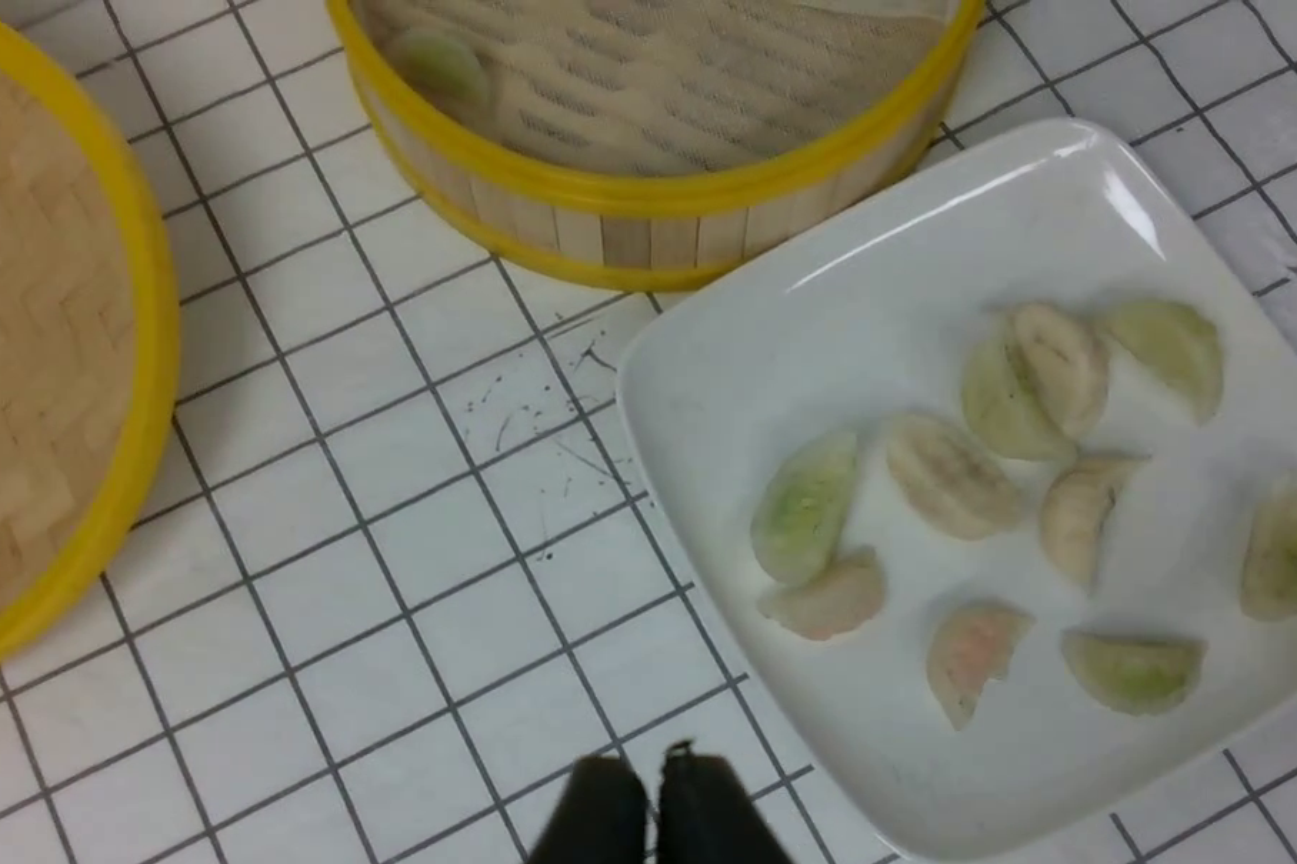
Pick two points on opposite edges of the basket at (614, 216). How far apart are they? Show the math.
Physical span ≈ 21.2 cm
Edges: (384, 145), (927, 145)
Span in the image = 927 − 384 = 543 px
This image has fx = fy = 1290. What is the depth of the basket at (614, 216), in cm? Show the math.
Distance from the camera = focal length × physical span ÷ span in the image = 1290 × 21.2 ÷ 543 = 50.4 cm
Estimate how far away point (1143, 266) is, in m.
0.51
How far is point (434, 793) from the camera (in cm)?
46.1
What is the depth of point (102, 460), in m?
0.46
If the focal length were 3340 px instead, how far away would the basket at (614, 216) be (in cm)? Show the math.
Distance from the camera = focal length × physical span ÷ span in the image = 3340 × 21.2 ÷ 543 = 130.4 cm
